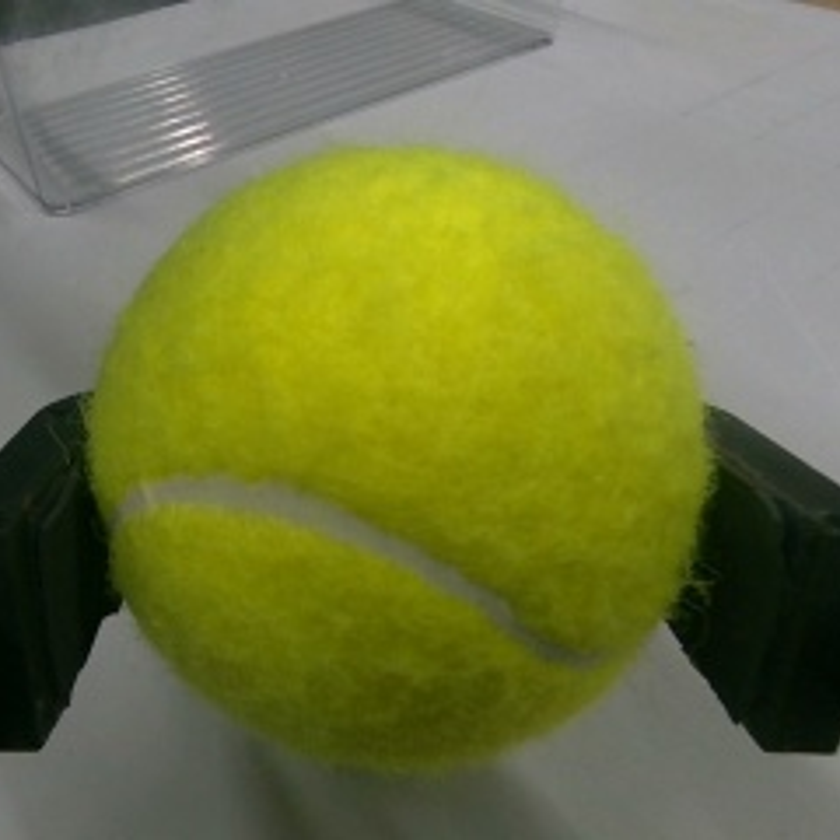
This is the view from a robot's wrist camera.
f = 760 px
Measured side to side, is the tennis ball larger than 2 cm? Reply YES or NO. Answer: YES.
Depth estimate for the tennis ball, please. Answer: Approximately 4.9 cm.
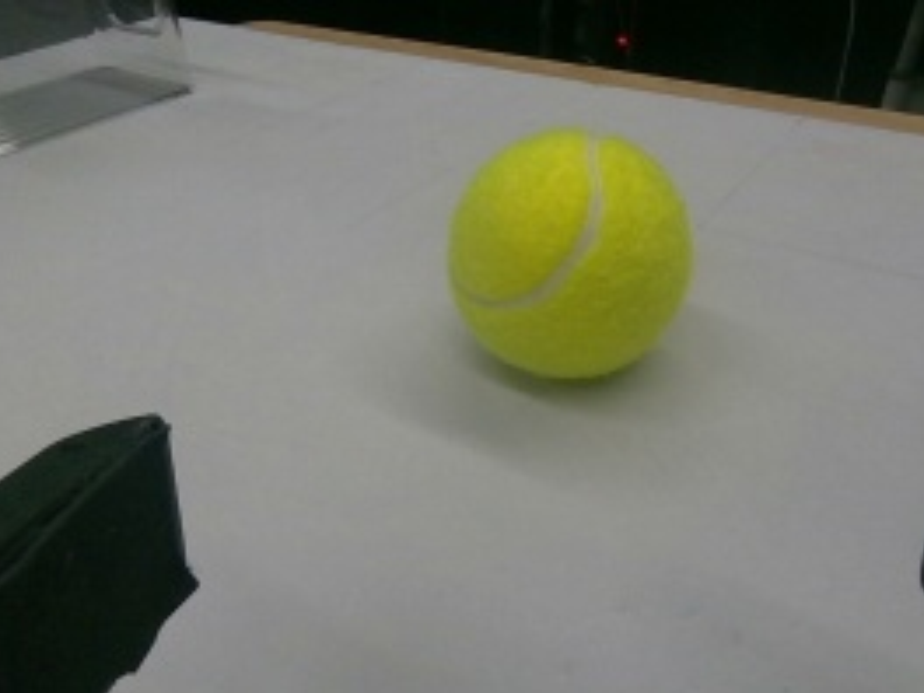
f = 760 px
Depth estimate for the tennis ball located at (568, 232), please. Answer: Approximately 17.8 cm.
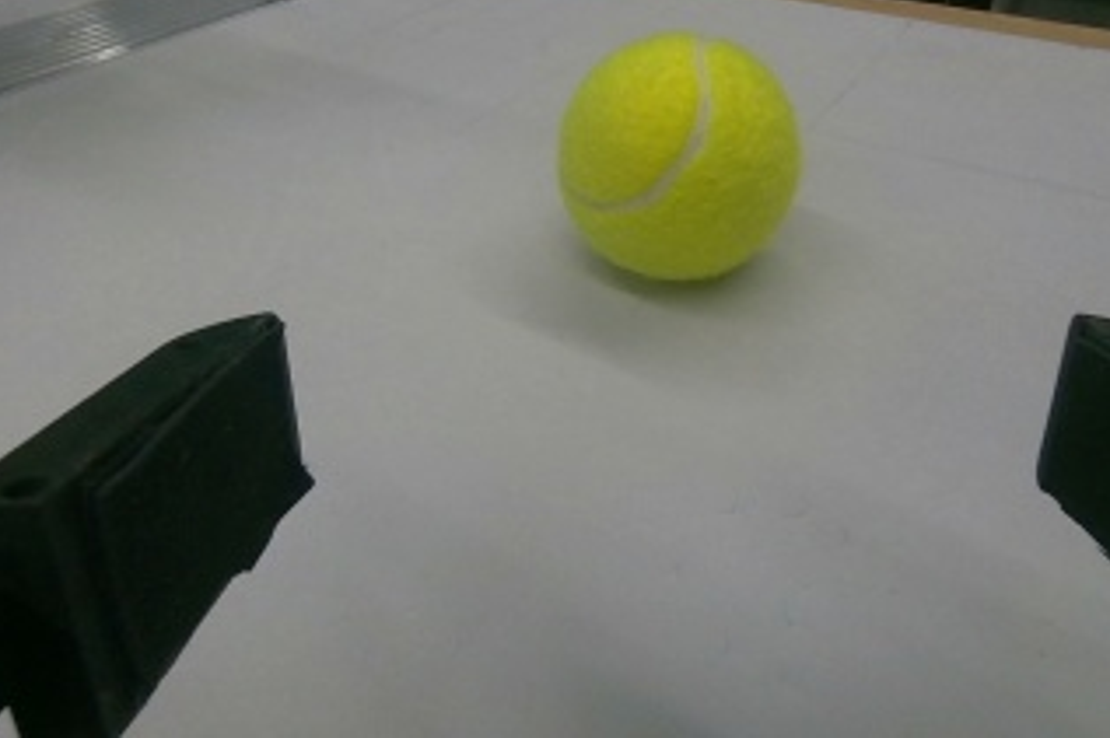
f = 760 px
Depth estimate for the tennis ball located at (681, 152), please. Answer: Approximately 17.9 cm.
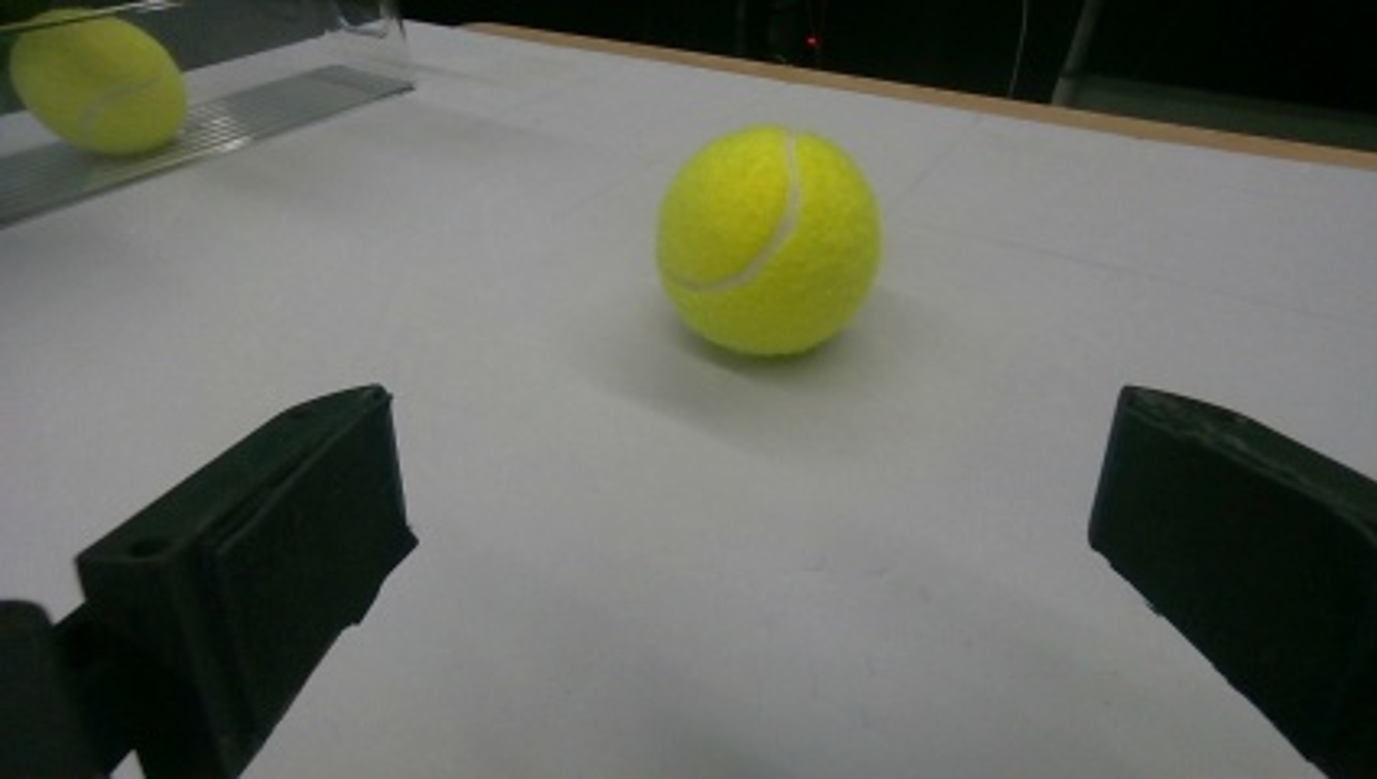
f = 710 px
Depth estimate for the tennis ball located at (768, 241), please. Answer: Approximately 18.0 cm.
